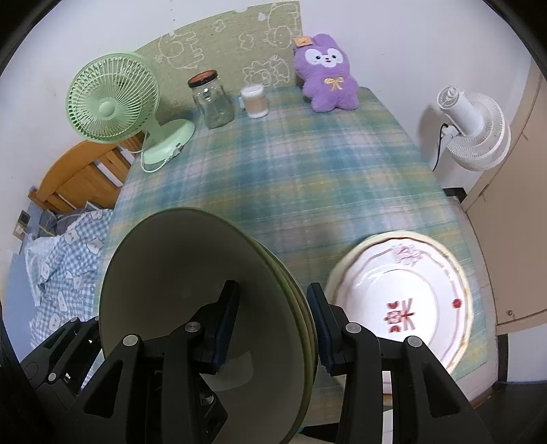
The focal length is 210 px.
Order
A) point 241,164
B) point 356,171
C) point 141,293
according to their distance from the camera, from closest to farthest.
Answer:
point 141,293 < point 356,171 < point 241,164

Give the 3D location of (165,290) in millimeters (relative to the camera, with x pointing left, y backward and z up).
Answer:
(67, -117, -36)

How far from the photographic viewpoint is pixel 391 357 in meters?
0.060

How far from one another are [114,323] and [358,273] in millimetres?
220

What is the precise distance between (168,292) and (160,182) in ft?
1.236

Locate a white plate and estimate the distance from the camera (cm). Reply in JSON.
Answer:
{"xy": [403, 293], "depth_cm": 20.6}

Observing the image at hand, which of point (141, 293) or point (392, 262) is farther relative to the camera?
point (392, 262)

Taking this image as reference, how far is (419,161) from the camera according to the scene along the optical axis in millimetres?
318

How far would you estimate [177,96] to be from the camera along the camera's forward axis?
1.566 feet

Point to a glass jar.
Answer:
(212, 102)

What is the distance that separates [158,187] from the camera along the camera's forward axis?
40.6cm

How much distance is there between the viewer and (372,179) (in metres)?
0.316

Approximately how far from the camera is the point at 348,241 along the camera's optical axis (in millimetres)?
277

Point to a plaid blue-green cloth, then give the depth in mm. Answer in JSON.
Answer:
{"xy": [291, 170], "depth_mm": 353}

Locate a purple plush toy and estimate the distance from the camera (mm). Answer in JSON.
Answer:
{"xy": [328, 75], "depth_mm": 357}

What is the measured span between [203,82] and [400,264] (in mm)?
488

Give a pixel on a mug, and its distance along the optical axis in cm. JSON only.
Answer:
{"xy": [254, 102], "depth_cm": 41.2}

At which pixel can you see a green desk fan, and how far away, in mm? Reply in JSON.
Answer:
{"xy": [113, 102], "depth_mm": 248}

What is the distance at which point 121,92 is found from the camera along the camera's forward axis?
0.242m

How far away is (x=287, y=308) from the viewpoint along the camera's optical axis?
6.6cm

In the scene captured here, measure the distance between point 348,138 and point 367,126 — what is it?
72 mm

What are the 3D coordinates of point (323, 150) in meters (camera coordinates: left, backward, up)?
(-0.097, -0.363, 0.154)

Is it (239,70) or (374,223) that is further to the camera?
(239,70)
